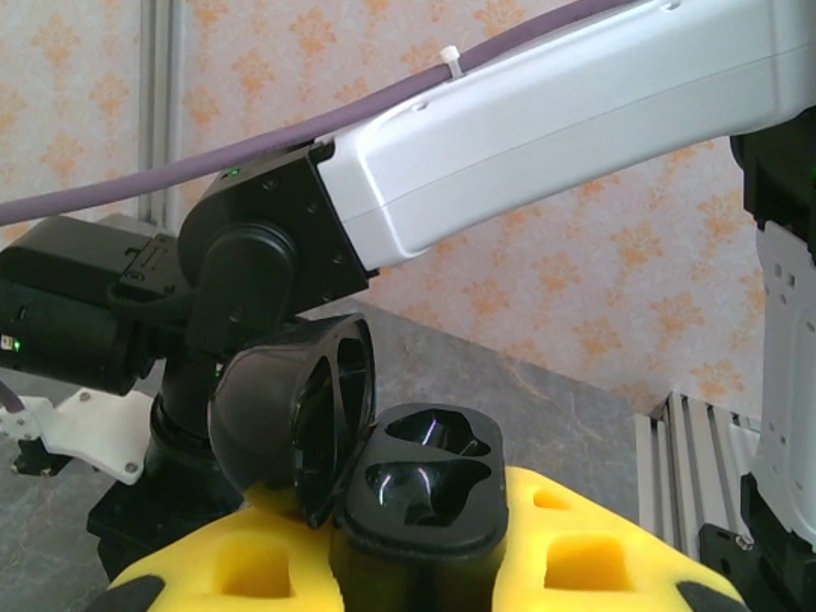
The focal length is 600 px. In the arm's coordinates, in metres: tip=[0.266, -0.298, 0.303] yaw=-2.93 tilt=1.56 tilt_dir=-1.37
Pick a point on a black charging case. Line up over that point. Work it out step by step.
Black charging case: at (419, 491)
Where the gripper would land: (415, 511)
Gap right in the image: about -0.002 m
Gap up in the image: about -0.010 m (measured in the arm's xy plane; from this camera angle, the point appears above the landing spot)
Image right, in the arm's axes = (cos(yaw), sin(yaw)) = (cos(-2.93), sin(-2.93)) = (-0.978, -0.210)
Image up, in the arm's axes = (-sin(yaw), cos(yaw)) = (0.210, -0.978)
Move = gap right * image right + gap up * image up = -0.002 * (-0.978, -0.210) + (-0.010) * (0.210, -0.978) = (0.000, 0.010) m
Goal = tip + move = (0.266, -0.298) + (0.000, 0.010) = (0.266, -0.288) m
Length of the move = sqrt(0.000^2 + 0.010^2) = 0.010 m
Lined up before moving (within 0.02 m)? 0.010 < 0.02, so yes
